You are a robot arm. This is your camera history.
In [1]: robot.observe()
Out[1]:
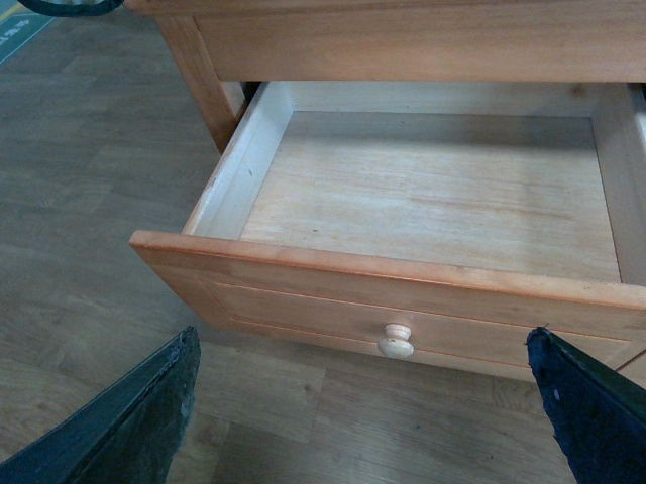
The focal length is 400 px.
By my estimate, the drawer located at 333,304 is 27.7 cm from the camera.
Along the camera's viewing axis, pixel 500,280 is 21.6 cm out.
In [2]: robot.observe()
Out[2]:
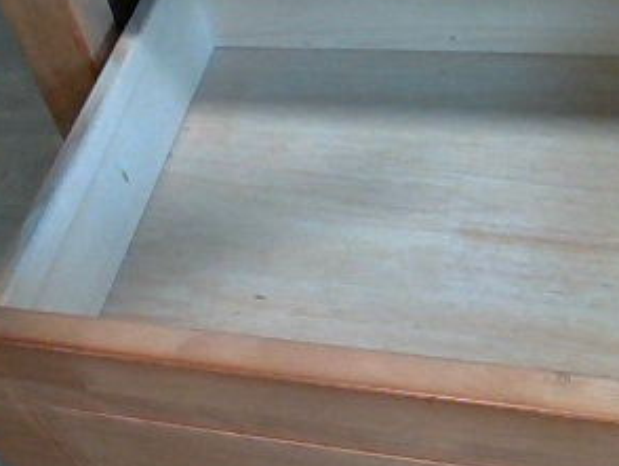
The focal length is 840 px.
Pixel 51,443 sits 31.6 cm from the camera.
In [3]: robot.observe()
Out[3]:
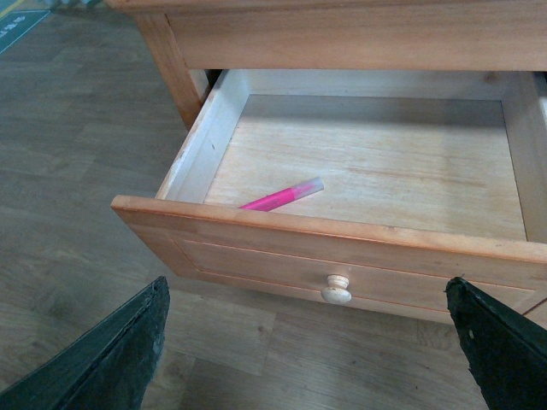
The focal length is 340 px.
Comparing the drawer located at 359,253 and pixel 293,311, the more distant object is pixel 293,311.
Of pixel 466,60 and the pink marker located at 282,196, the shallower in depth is pixel 466,60.
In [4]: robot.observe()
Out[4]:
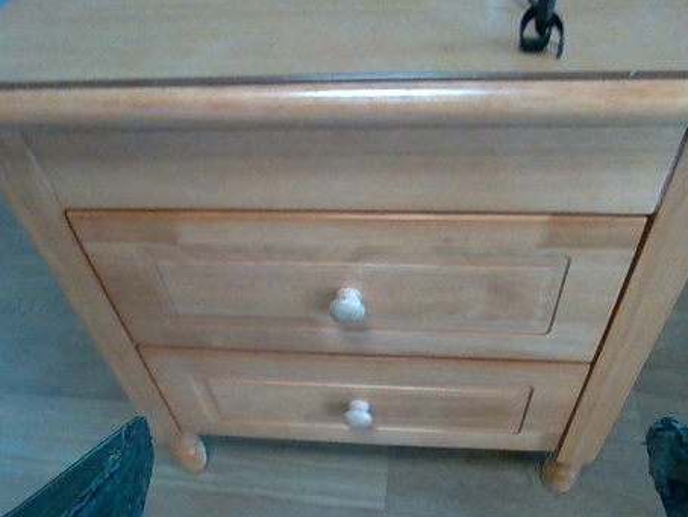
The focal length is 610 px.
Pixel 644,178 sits 35.0 cm from the camera.
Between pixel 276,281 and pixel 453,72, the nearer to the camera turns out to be pixel 453,72.
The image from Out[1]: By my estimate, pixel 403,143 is 43.6 cm from the camera.
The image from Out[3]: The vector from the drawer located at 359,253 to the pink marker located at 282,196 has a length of 14.8 cm.
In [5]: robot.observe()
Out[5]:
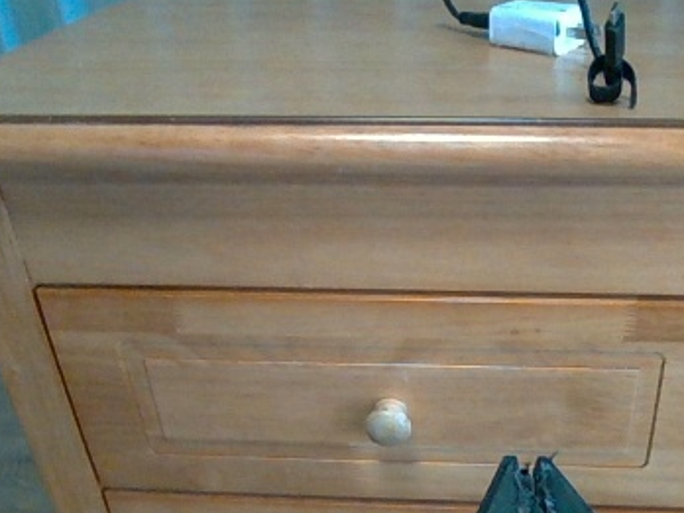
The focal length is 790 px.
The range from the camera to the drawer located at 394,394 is 44.3 cm.
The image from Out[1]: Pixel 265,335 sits 37.6 cm from the camera.
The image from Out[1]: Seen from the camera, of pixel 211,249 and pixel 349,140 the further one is pixel 349,140.
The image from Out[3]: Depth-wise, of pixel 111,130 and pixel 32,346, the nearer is pixel 32,346.
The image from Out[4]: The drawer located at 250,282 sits 44.8 cm from the camera.
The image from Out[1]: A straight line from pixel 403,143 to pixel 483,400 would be 38.2 cm long.
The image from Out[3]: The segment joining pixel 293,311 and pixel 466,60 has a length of 47.4 cm.
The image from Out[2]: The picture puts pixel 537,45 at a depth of 46.5 cm.
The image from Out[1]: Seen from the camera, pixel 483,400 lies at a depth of 56.6 cm.
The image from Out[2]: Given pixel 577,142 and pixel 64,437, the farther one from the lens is pixel 577,142.
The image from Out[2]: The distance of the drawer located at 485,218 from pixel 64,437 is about 21.6 cm.
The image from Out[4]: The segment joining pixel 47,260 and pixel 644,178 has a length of 41.2 cm.
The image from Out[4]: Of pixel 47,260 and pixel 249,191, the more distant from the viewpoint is pixel 47,260.
